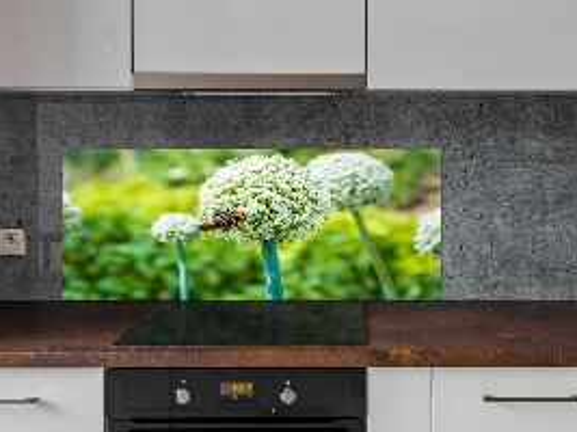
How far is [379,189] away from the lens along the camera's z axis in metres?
3.24

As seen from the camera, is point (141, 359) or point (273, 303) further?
point (273, 303)

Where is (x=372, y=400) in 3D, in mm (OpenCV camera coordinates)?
(154, 338, 2509)

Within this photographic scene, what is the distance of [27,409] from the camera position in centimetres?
255

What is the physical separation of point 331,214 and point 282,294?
0.22 meters

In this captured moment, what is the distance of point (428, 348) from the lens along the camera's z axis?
2499 mm

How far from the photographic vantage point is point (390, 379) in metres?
2.51

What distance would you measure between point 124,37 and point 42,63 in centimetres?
18

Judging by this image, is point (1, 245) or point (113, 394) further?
point (1, 245)

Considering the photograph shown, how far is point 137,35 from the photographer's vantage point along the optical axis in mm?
2851

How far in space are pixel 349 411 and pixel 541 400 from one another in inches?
13.8

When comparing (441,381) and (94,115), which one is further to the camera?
(94,115)

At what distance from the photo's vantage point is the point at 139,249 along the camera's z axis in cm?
328

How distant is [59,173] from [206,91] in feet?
1.88

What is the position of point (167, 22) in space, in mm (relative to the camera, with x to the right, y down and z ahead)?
(-248, -398, 2843)

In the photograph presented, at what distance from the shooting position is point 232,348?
2508 millimetres

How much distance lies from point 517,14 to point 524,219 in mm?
598

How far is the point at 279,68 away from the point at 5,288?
3.07 ft

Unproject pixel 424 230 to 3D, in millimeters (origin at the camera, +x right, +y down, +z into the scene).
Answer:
(323, 33, 3247)

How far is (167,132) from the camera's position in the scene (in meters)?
3.26

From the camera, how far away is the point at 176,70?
2848 mm
